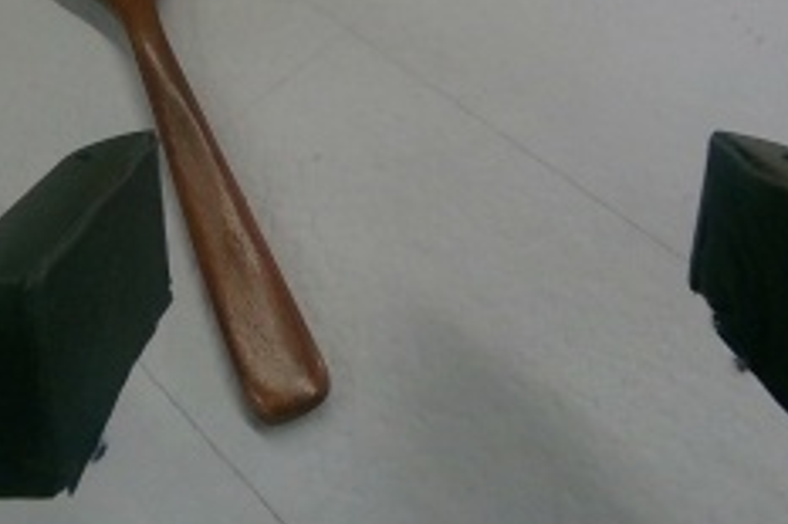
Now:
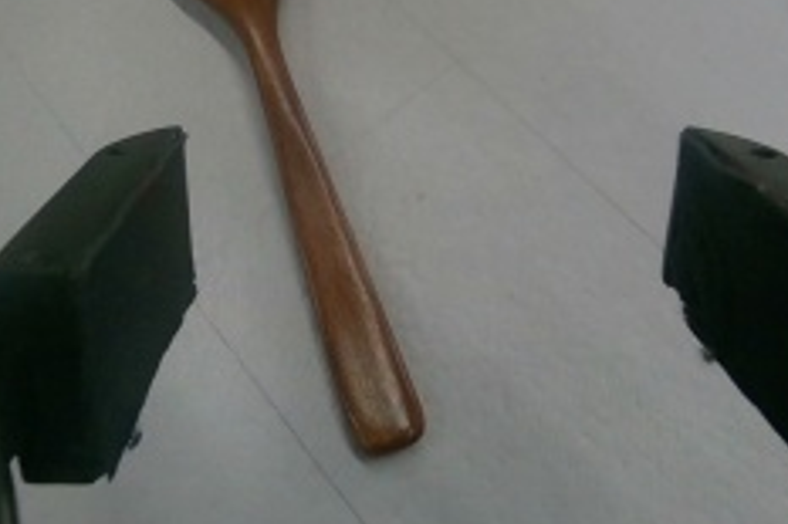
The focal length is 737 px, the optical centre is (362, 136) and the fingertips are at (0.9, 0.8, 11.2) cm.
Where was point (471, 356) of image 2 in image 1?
[380, 310]
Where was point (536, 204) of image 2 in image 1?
[439, 154]
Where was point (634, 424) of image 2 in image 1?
[564, 362]
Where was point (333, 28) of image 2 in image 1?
[218, 9]
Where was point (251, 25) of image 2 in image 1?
[134, 12]
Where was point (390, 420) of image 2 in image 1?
[292, 387]
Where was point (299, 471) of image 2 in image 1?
[190, 453]
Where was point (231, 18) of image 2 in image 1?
[113, 8]
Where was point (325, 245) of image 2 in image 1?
[214, 213]
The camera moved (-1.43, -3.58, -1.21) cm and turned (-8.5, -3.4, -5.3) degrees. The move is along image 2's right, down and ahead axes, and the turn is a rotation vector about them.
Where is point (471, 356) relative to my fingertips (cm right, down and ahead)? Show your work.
Match in image 1: (380, 310)
Lens distortion: small
Corrected for the turn = (380, 310) rotated by (8.5, 3.4, 5.3) degrees = (412, 201)
Parallax in y = 201 - 356 = -155 px
Pixels from centre = 201 - 136 = 65 px
Depth = (focal length * move down - pixels from centre * move ahead) / parallax = (737 * (-3.58) - 65 * (-1.21)) / (-155) = (-2638.46 - (-78.65)) / (-155) = -2559.81 / (-155) = 16.5 cm
Right of the camera = (x - centre x) * depth / focal length = (471 - 362) * 16.5 / 737 = 2.4 cm
Down from the camera = (y - centre y) * depth / focal length = (356 - 136) * 16.5 / 737 = 4.9 cm
From the fingertips = (right, down, depth) - fingertips = (2.4, 4.9, 16.5) - (0.9, 0.8, 11.2) = (1.5, 4.1, 5.3) cm
Between the fingers? no
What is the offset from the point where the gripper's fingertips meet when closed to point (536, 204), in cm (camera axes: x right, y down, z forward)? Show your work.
Match in image 1: (439, 154)
Lens distortion: small
Corrected for the turn = (439, 154) rotated by (8.5, 3.4, 5.3) degrees = (487, 53)
Parallax in y = 53 - 204 = -151 px
Pixels from centre = 53 - 136 = -83 px
Depth = (focal length * move down - pixels from centre * move ahead) / parallax = (737 * (-3.58) - (-83) * (-1.21)) / (-151) = (-2638.46 - 100.43) / (-151) = -2738.89 / (-151) = 18.1 cm
Right of the camera = (x - centre x) * depth / focal length = (536 - 362) * 18.1 / 737 = 4.3 cm
Down from the camera = (y - centre y) * depth / focal length = (204 - 136) * 18.1 / 737 = 1.7 cm
From the fingertips = (right, down, depth) - fingertips = (4.3, 1.7, 18.1) - (0.9, 0.8, 11.2) = (3.4, 0.9, 6.9) cm
Between the fingers? no
